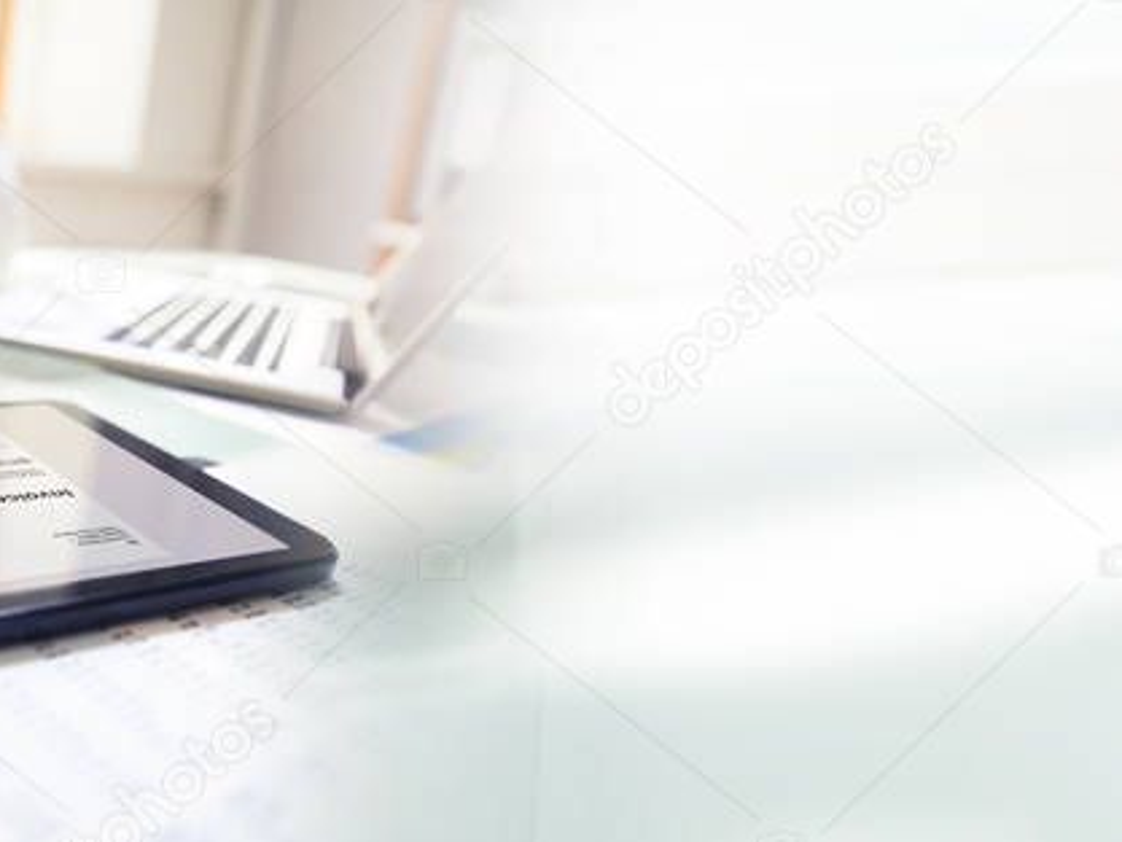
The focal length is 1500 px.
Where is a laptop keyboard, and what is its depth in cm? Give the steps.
Position in the image: (216, 329)
Endpoints: (111, 332), (289, 332)
Span in pixels = 289 - 111 = 178 px
Real span ≈ 9.1 cm
Depth = focal length * real span / span in pixels = 1500 * 9.1 / 178 = 76.7 cm
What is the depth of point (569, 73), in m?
0.772
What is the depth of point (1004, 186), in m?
0.754
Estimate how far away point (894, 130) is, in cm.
74.3
